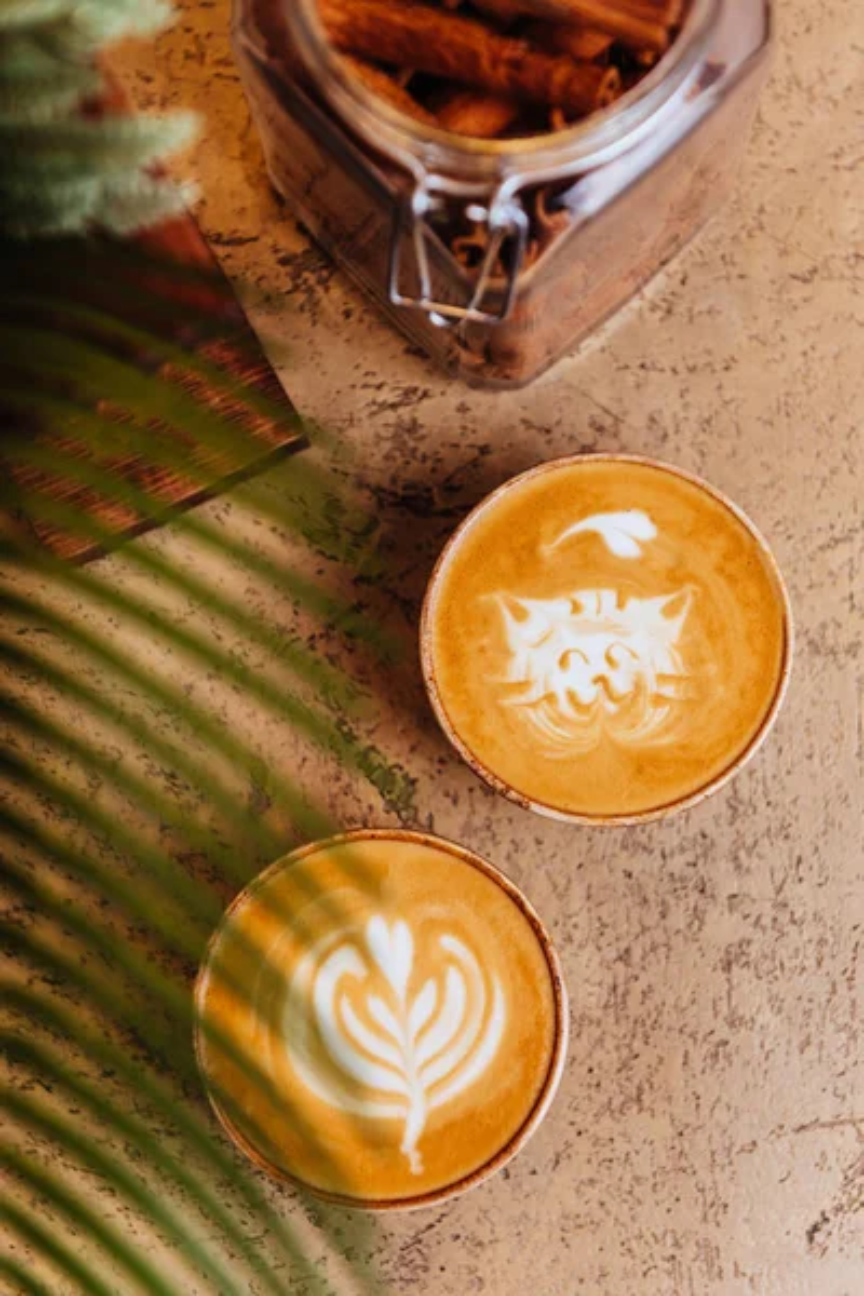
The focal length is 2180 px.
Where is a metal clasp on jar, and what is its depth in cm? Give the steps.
Location: (420, 236)
Endpoints: (435, 322), (476, 191)
Size in pixels = sqrt((476 - 435)^2 + (322 - 191)^2) = 137 px
Real size ≈ 3.2 cm
Depth = focal length * real size / size in pixels = 2180 * 3.2 / 137 = 50.9 cm
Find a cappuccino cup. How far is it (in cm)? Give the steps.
Location: (381, 1020)
Endpoints: (368, 830), (394, 1206)
Size in pixels = sqrt((394 - 368)^2 + (1206 - 830)^2) = 377 px
Real size ≈ 9.7 cm
Depth = focal length * real size / size in pixels = 2180 * 9.7 / 377 = 56.1 cm
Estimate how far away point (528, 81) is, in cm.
50.7
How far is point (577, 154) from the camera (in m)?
0.490
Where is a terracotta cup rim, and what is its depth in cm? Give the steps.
Location: (551, 1070)
Endpoints: (353, 832), (439, 1204)
Size in pixels = sqrt((439 - 353)^2 + (1204 - 832)^2) = 382 px
Real size ≈ 9.7 cm
Depth = focal length * real size / size in pixels = 2180 * 9.7 / 382 = 55.4 cm
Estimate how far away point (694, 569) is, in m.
0.565
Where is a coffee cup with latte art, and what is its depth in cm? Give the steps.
Location: (608, 638)
Endpoints: (422, 651), (789, 629)
Size in pixels = sqrt((789 - 422)^2 + (651 - 629)^2) = 368 px
Real size ≈ 9.5 cm
Depth = focal length * real size / size in pixels = 2180 * 9.5 / 368 = 56.3 cm
